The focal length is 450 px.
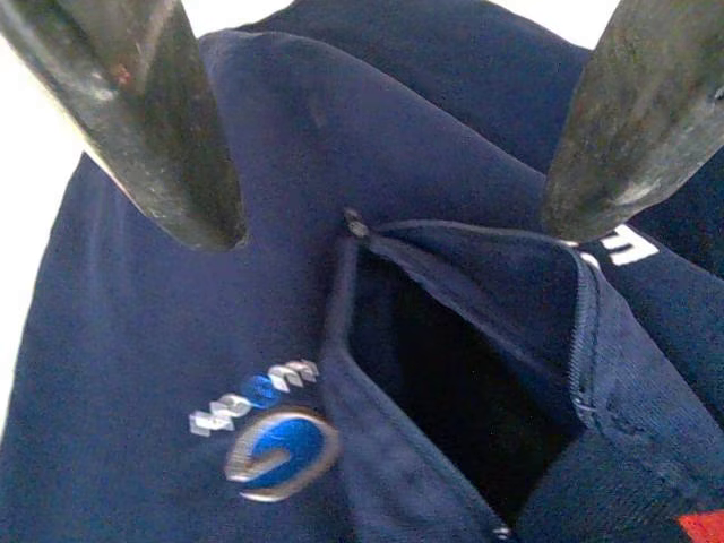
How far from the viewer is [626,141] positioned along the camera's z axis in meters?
0.072

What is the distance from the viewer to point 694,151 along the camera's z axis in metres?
0.066

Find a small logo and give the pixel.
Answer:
[270,437]

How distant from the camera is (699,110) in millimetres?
61

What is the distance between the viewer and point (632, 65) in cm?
6.7

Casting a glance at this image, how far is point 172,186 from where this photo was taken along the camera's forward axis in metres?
0.069

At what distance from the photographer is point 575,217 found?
87 mm

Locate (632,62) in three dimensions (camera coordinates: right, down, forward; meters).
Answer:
(0.040, -0.032, 0.067)

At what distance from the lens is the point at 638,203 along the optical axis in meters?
0.076

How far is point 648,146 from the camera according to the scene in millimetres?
69

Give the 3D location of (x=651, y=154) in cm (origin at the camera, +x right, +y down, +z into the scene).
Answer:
(4.4, -1.9, 6.9)
